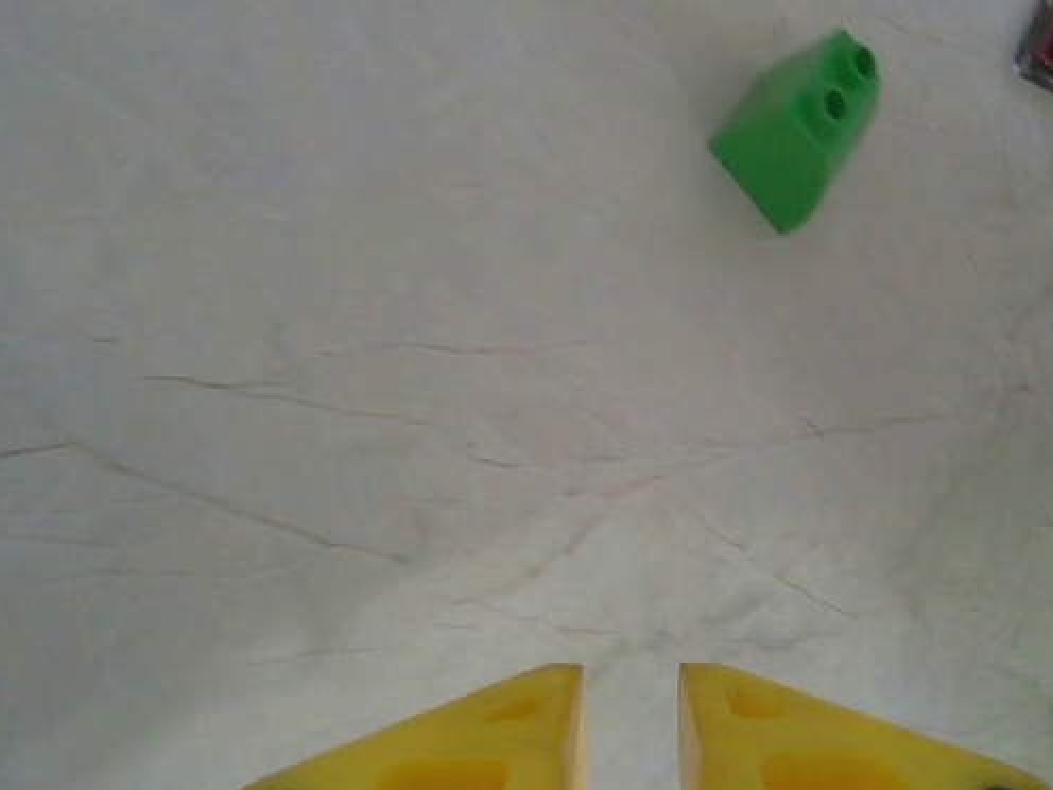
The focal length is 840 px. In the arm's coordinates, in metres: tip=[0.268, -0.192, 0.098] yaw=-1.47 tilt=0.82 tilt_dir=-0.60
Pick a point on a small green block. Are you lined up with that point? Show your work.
Small green block: pixel (790, 134)
Going straight down, the gripper lands at: (389, 627)
Offset right in the image ≈ 0.079 m
Offset up in the image ≈ 0.107 m
Image right, in the arm's axes = (cos(yaw), sin(yaw)) = (cos(-1.47), sin(-1.47)) = (0.101, -0.995)
Image up, in the arm's axes = (-sin(yaw), cos(yaw)) = (0.995, 0.101)
Move = offset right · image right + offset up · image up = 0.079 · (0.101, -0.995) + 0.107 · (0.995, 0.101) = (0.114, -0.068) m
Target = tip + move = (0.268, -0.192) + (0.114, -0.068) = (0.382, -0.260) m
Distance to move = √(0.114² + (-0.068)²) = 0.133 m
Lined up (within 0.02 m)? 0.133 ≥ 0.02, so no
